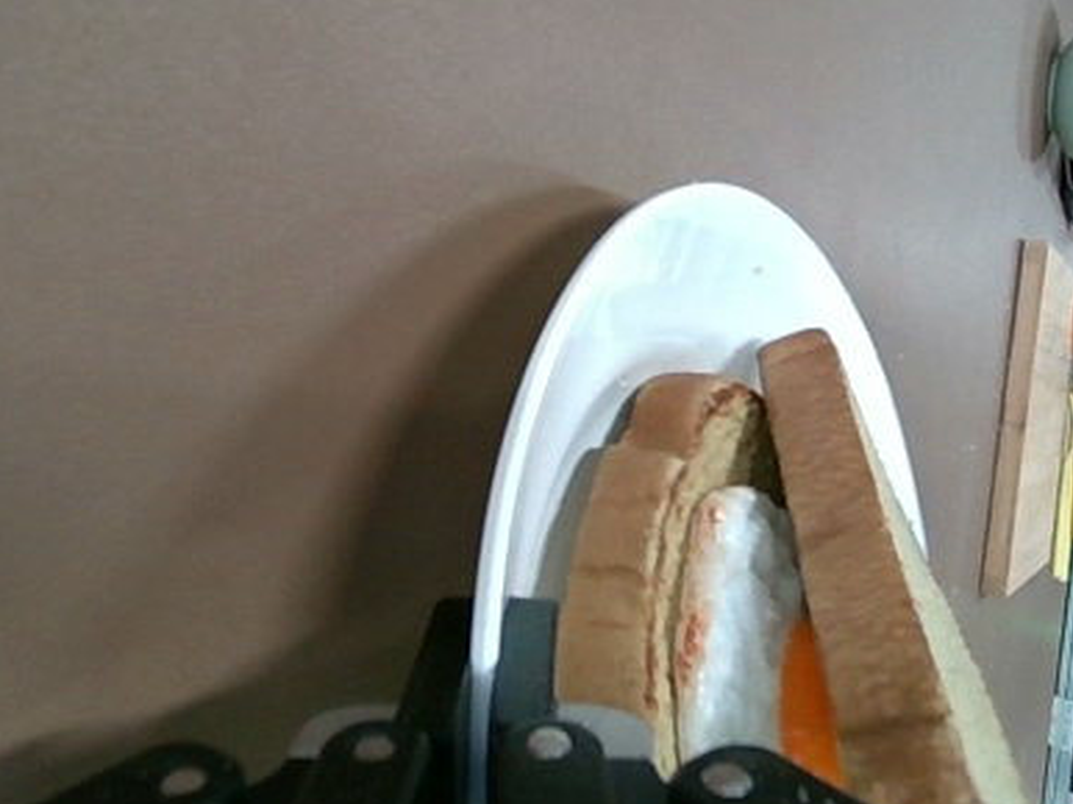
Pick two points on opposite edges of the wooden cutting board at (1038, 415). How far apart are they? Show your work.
True size ≈ 23.7 cm
Endpoints: (1018, 584), (1058, 253)
Size in the image = √((1058 - 1018)² + (584 - 253)²) = 333 px
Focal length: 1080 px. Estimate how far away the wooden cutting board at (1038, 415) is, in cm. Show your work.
Depth = focal length × true size / size in the image = 1080 × 23.7 / 333 = 76.9 cm
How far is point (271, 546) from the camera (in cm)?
15.1
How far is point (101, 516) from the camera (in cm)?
12.6
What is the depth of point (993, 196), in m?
0.617
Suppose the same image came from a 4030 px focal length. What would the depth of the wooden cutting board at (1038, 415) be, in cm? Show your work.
Depth = focal length × true size / size in the image = 4030 × 23.7 / 333 = 286.8 cm
